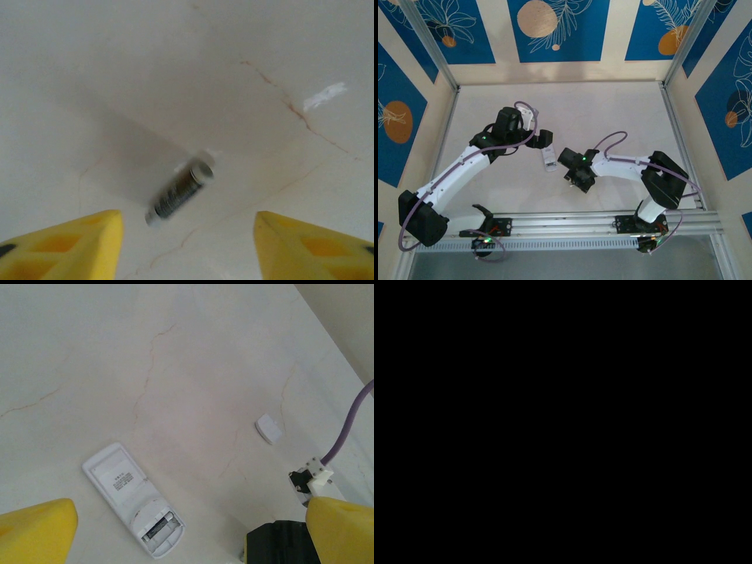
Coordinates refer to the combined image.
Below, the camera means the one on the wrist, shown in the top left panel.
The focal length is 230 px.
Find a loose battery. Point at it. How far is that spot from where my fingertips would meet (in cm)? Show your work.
Where the fingertips would meet: pixel (189, 222), depth ≈ 9.4 cm
Loose battery: pixel (180, 194), depth ≈ 10.6 cm
Ahead = object depth − fingertip depth = 10.6 − 9.4 = 1.2 cm
Right of the fingertips ≈ -0.4 cm
Down from the fingertips ≈ -0.9 cm
Straight-line distance = √(ahead² + right² + down²) = √(1.2² + (-0.4)² + (-0.9)²) = 1.6 cm
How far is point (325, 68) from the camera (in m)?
0.077
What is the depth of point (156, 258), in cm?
13.8
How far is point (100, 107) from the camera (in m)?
0.097
